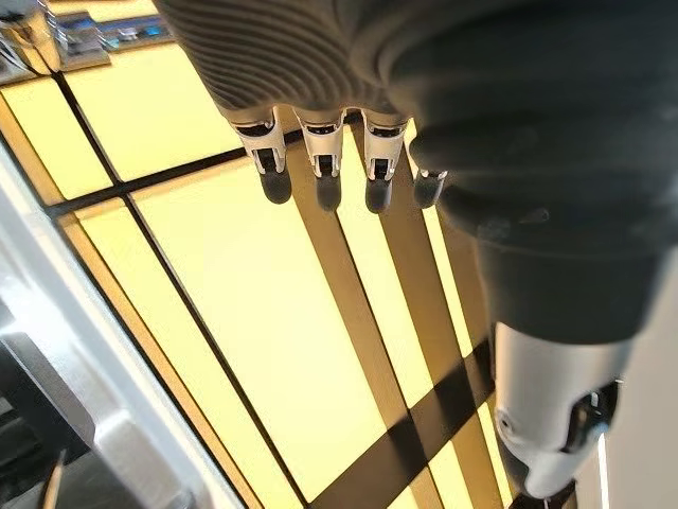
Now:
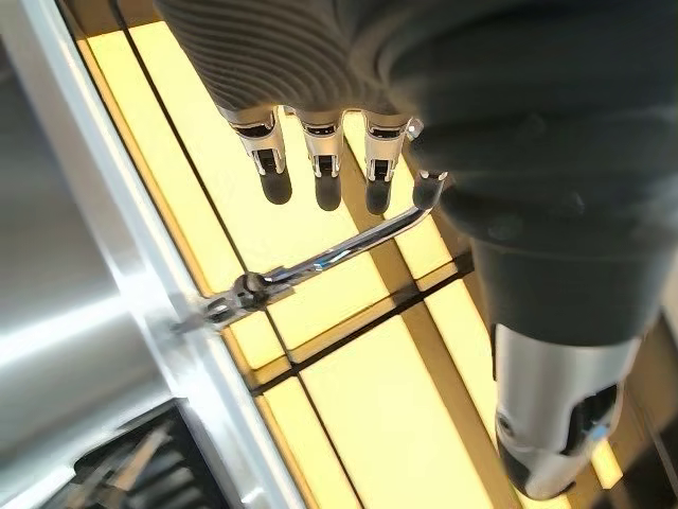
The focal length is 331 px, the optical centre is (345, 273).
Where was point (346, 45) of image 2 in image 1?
on the gripper
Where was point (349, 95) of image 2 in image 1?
on the gripper
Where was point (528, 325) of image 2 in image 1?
on the gripper
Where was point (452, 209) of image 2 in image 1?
on the gripper
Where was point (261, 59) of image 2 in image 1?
on the gripper
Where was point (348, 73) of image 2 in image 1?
on the gripper
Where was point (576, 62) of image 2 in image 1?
on the gripper
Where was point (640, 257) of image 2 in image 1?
on the gripper
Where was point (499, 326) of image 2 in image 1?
on the gripper
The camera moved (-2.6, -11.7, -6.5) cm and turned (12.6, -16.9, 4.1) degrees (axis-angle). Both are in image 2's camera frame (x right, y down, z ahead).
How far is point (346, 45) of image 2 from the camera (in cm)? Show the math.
Match in image 1: it moves with the camera, so can't triangulate
Depth ≈ 6.7 cm
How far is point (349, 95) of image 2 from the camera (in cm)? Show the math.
Match in image 1: it moves with the camera, so can't triangulate
Depth ≈ 8.5 cm
